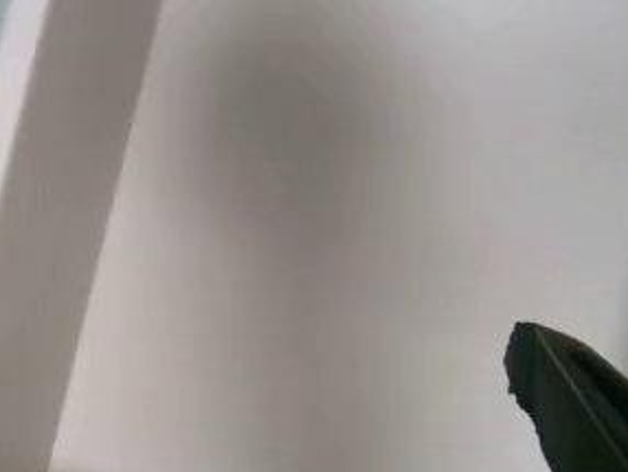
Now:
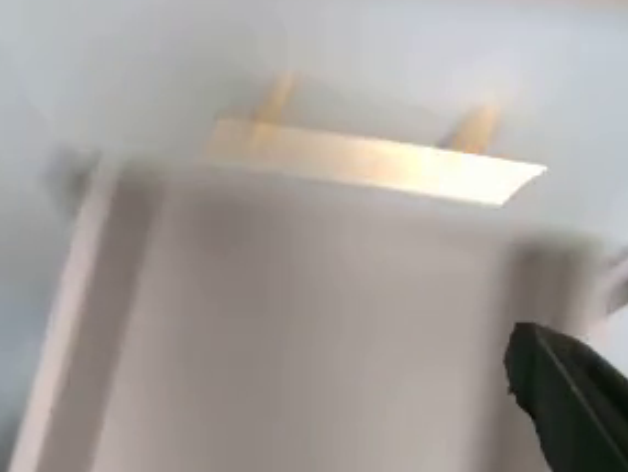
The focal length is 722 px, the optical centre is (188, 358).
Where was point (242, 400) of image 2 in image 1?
[299, 241]
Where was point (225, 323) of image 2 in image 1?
[276, 132]
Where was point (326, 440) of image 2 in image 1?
[419, 297]
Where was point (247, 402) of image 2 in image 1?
[305, 244]
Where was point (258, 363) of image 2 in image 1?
[322, 188]
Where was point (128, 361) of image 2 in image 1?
[139, 187]
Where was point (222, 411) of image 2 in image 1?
[270, 257]
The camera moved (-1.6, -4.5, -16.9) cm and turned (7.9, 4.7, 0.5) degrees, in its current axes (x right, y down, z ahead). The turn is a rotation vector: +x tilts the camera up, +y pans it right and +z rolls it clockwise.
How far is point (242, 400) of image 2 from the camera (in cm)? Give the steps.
In image 1: (299, 241)
Lens distortion: small
Without the rotation = (299, 241) rotated by (-7.9, -4.7, -0.5) degrees = (237, 342)
Shift in y = 342 - 400 = -58 px
Pixels from centre = 342 - 358 = -16 px
Depth = (focal length * move down - pixels from centre * move ahead) / shift = (722 * (-4.5) - (-16) * (-16.9)) / (-58) = (-3249 - 270.4) / (-58) = -3519.4 / (-58) = 60.7 cm
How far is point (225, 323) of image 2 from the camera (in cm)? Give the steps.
In image 1: (276, 132)
Lens distortion: small
Without the rotation = (276, 132) rotated by (-7.9, -4.7, -0.5) degrees = (213, 238)
Shift in y = 238 - 323 = -85 px
Pixels from centre = 238 - 358 = -120 px
Depth = (focal length * move down - pixels from centre * move ahead) / shift = (722 * (-4.5) - (-120) * (-16.9)) / (-85) = (-3249 - 2028) / (-85) = -5277 / (-85) = 62.1 cm
